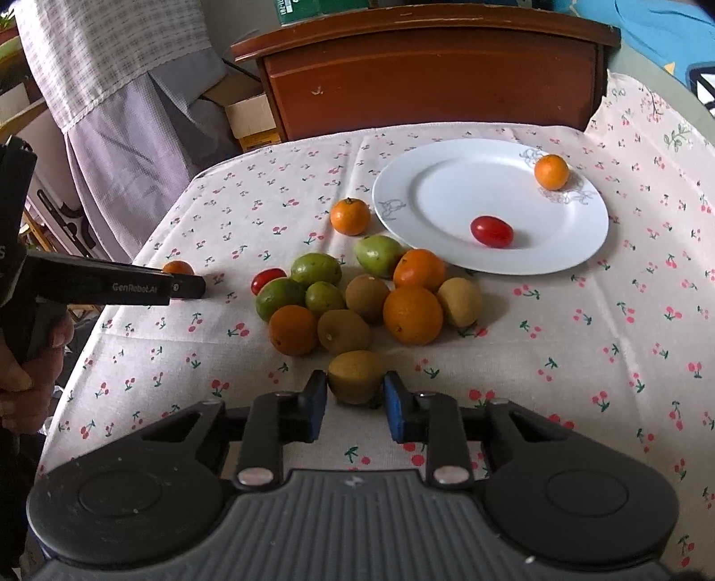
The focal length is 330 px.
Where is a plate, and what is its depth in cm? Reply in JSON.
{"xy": [576, 250], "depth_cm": 19.4}
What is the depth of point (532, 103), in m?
0.325
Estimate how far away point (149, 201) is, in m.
0.546
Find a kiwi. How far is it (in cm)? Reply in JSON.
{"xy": [355, 375], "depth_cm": 13.6}
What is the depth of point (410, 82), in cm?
34.1
